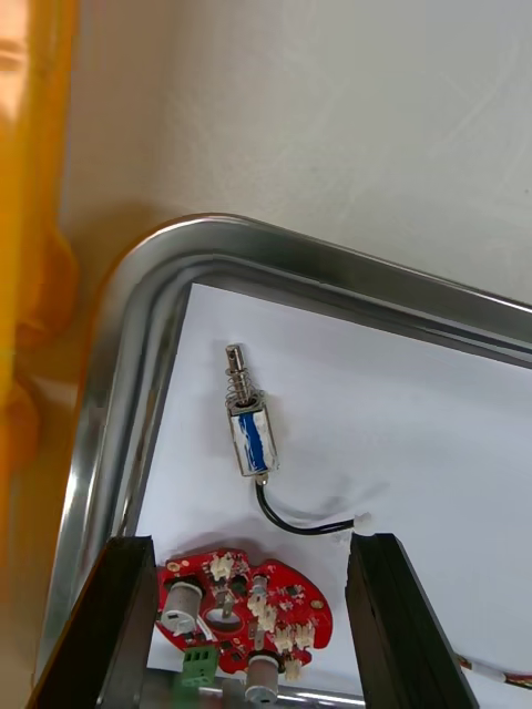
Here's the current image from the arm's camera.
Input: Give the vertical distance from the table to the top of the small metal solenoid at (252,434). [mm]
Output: Measured up from the table, the highest point of the small metal solenoid at (252,434) is at 15 mm.
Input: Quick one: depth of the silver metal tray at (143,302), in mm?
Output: Relative to the camera, the silver metal tray at (143,302) sits at a depth of 143 mm.
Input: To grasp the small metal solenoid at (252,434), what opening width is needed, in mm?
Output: From the image, the width of the small metal solenoid at (252,434) is estimated at 15 mm.
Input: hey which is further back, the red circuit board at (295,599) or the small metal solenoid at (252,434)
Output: In this photo, of the red circuit board at (295,599) and the small metal solenoid at (252,434), the more distant one is the red circuit board.
